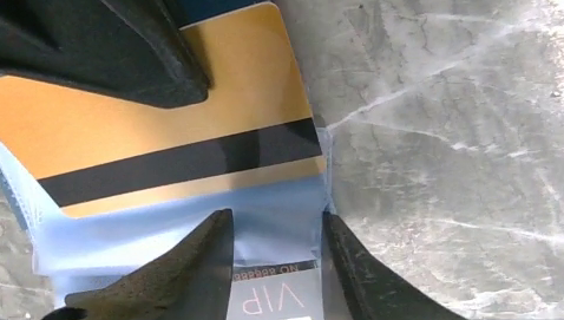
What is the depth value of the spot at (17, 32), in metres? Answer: Maybe 0.099 metres.
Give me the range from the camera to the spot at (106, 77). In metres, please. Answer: I'd estimate 0.117 metres.
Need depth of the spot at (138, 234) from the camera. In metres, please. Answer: Around 0.162 metres.
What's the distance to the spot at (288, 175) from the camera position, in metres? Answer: Its depth is about 0.147 metres.
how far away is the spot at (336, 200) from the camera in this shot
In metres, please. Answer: Maybe 0.156 metres.
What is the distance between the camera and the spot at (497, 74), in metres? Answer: 0.134 metres, roughly.
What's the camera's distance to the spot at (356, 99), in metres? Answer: Somewhere near 0.143 metres.
